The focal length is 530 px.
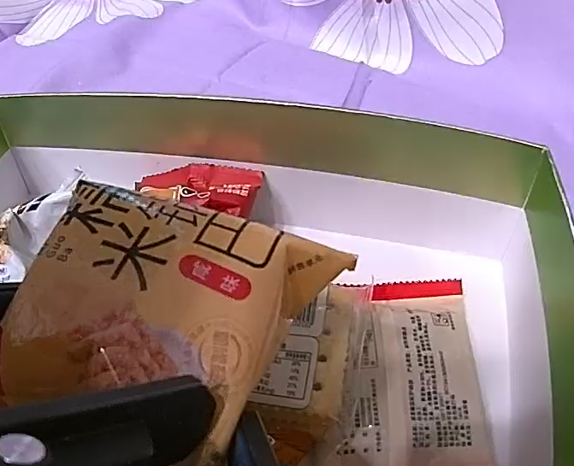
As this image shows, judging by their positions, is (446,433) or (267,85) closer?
(446,433)

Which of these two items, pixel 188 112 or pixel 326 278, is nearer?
pixel 326 278

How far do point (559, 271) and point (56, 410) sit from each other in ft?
0.574

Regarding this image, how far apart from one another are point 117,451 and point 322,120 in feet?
0.561

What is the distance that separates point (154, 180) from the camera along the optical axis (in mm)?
245

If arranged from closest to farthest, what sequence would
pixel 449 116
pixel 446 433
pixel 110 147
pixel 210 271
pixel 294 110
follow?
pixel 210 271 → pixel 446 433 → pixel 294 110 → pixel 110 147 → pixel 449 116

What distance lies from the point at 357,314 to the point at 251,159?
8.6cm

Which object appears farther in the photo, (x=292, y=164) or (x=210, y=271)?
(x=292, y=164)

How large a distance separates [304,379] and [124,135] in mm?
142

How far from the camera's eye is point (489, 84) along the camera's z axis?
0.382 meters

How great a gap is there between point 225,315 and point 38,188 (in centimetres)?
20.8

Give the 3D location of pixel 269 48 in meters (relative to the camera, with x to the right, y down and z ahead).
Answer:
(-0.009, -0.149, 0.409)

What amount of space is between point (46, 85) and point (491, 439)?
0.351 metres

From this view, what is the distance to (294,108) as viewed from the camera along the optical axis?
21.6 cm

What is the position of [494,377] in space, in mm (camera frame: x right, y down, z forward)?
(91, 57, 206)

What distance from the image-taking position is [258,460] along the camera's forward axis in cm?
9.1

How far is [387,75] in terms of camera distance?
38.8cm

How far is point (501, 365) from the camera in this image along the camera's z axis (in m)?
0.210

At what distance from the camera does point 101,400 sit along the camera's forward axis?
78mm

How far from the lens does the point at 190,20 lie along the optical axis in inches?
17.25

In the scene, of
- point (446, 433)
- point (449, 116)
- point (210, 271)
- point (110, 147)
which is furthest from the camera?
point (449, 116)

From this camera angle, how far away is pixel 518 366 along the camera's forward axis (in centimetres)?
20.0

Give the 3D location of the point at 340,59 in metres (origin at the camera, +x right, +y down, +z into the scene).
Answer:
(0.046, -0.135, 0.396)
